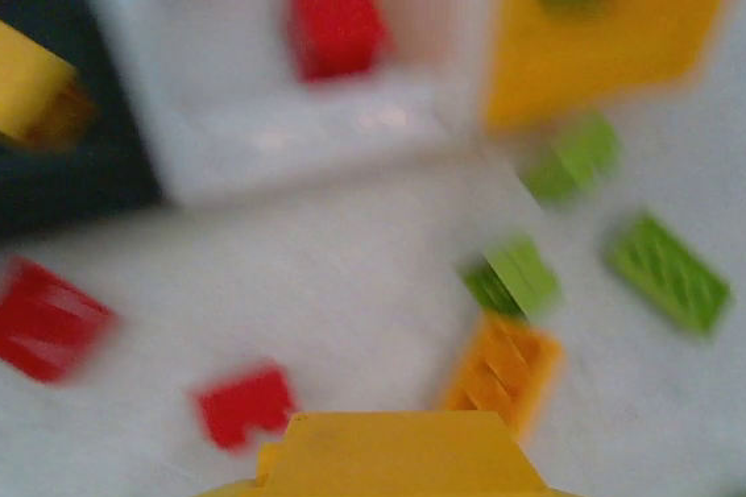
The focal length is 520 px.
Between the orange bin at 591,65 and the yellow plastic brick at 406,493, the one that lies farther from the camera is the orange bin.
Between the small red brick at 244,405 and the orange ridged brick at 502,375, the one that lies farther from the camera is the orange ridged brick.
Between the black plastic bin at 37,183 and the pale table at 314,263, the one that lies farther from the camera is the pale table.
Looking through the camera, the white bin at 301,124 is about seven inches away.
